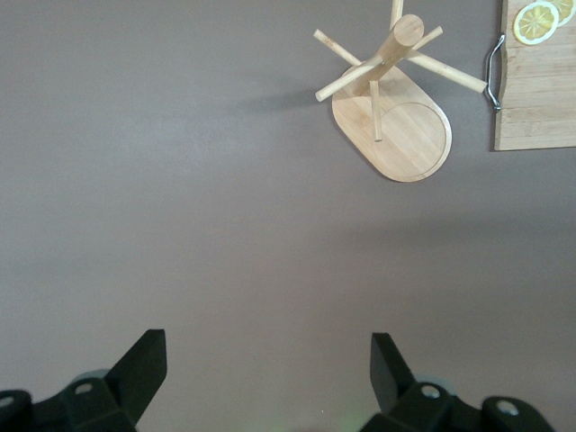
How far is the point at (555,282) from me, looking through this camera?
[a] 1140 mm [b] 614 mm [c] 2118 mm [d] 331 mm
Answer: b
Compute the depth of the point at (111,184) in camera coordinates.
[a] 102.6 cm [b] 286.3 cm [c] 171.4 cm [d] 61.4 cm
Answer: d
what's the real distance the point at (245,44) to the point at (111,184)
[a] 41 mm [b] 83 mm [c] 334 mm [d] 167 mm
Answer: c
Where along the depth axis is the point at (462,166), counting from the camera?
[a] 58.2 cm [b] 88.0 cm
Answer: a
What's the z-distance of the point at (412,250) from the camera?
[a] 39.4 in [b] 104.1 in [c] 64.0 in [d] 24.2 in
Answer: d
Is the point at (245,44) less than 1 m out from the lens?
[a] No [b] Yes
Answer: b
